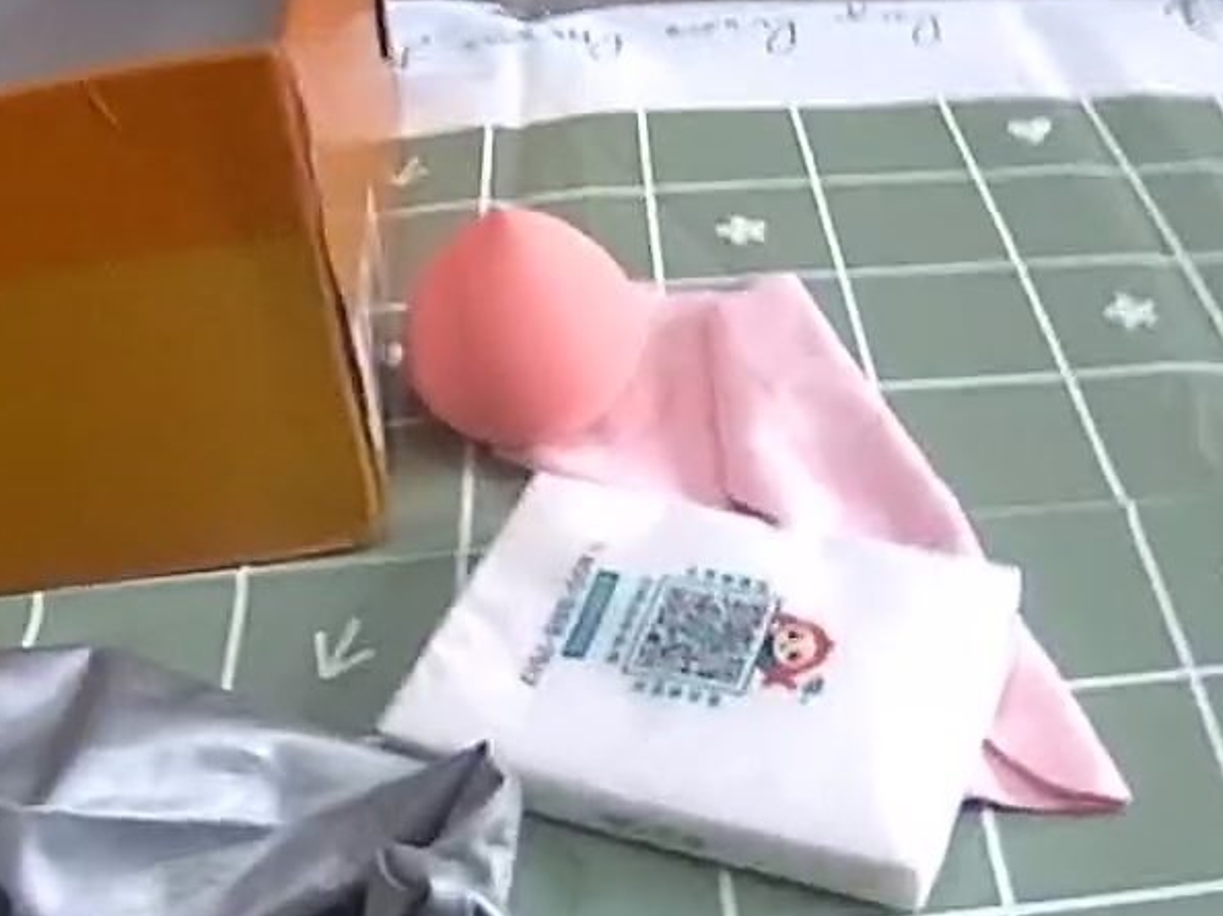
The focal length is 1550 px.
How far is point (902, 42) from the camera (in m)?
0.481
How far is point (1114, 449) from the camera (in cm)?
32.8
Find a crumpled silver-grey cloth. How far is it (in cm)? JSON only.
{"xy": [149, 809], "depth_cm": 24.0}
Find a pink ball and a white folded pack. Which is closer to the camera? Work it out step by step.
Pink ball: pixel (515, 348), depth ~ 31.3 cm
White folded pack: pixel (725, 688), depth ~ 25.9 cm
Depths: 25.9 < 31.3
Closer: white folded pack
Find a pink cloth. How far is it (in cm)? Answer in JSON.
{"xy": [826, 458], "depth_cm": 31.8}
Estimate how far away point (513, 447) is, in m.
0.330
